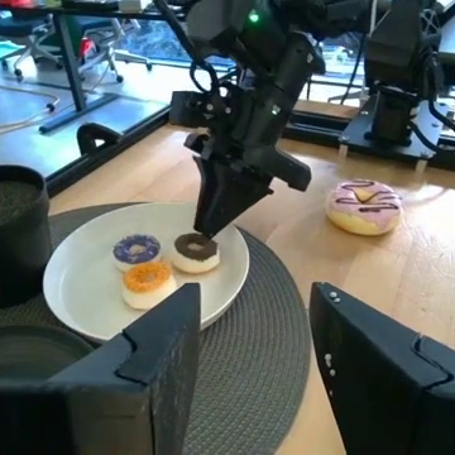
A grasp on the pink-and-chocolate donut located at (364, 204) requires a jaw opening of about 0.079 meters.
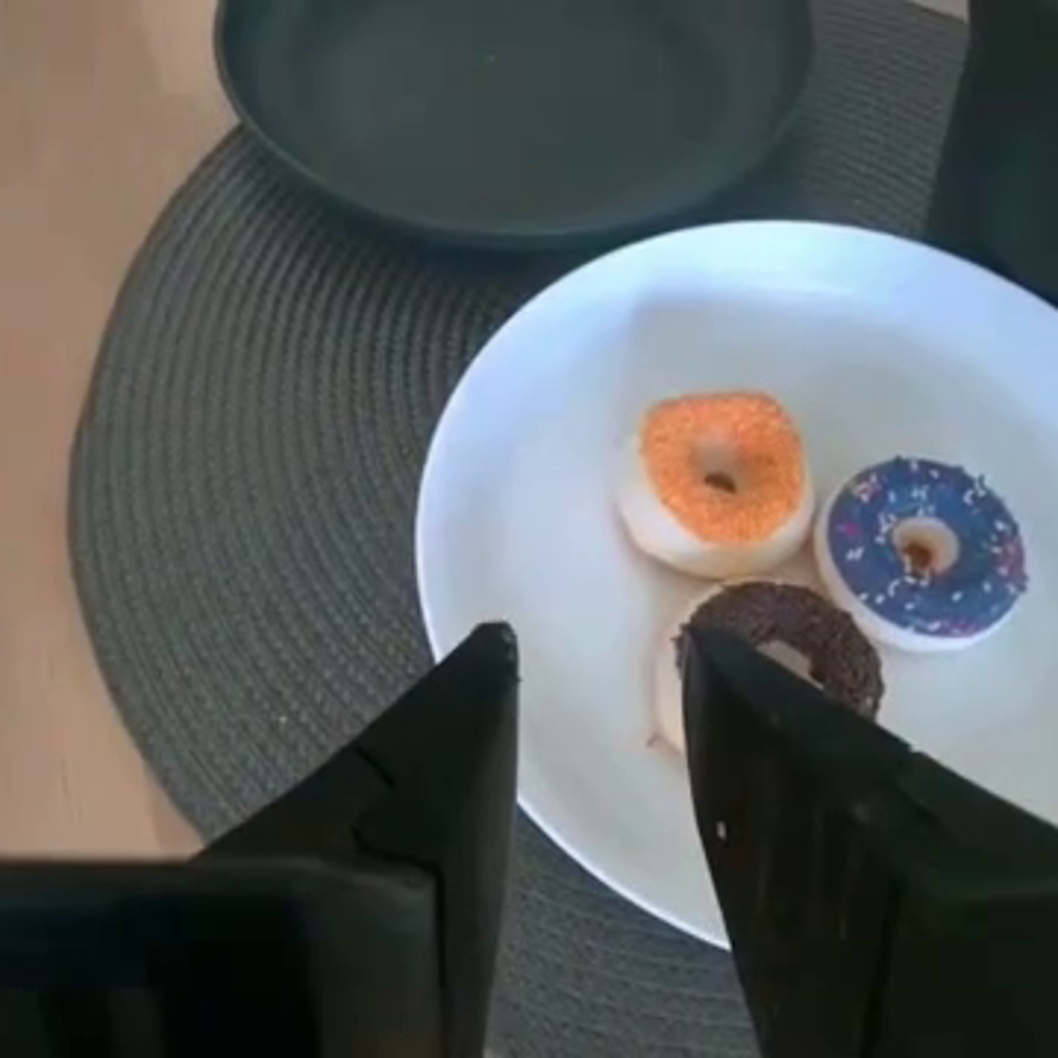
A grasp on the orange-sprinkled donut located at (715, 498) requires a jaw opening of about 0.046 meters.
